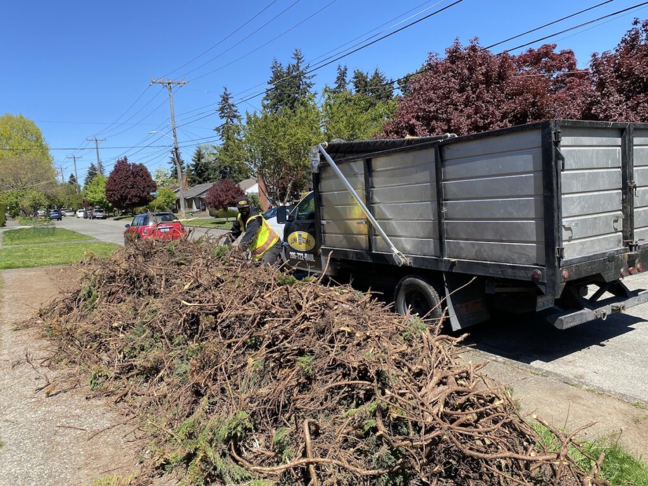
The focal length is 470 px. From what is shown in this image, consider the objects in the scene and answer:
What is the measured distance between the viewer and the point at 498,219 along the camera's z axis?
4879mm

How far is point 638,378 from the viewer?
4.66 meters

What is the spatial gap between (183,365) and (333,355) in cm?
167

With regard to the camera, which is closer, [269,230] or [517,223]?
[517,223]

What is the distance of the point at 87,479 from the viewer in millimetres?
3377

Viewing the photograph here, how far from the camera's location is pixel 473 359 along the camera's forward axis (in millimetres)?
5465

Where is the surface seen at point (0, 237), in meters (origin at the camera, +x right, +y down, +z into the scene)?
(-22.29, -0.37, 32.66)

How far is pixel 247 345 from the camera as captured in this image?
3.92m

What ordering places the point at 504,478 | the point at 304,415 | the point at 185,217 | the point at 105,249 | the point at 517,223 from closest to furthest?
the point at 504,478
the point at 304,415
the point at 517,223
the point at 105,249
the point at 185,217

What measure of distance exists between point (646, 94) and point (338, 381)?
38.1ft

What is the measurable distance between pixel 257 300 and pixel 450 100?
1032 centimetres

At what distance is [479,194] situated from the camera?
5.02 metres

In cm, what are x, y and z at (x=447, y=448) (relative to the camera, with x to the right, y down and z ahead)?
(69, 115, 265)

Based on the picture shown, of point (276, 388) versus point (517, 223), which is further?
point (517, 223)

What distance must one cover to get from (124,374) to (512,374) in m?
4.05

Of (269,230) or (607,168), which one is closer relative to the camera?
(607,168)

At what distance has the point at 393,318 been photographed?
12.4ft

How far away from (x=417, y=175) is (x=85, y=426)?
14.2ft

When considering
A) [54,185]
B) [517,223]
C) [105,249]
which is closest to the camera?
[517,223]

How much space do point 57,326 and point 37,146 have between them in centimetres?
7694

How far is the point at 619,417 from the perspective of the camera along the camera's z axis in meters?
3.86

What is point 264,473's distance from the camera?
299 centimetres

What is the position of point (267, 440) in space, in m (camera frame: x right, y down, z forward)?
(-0.40, 1.38, 3.32)
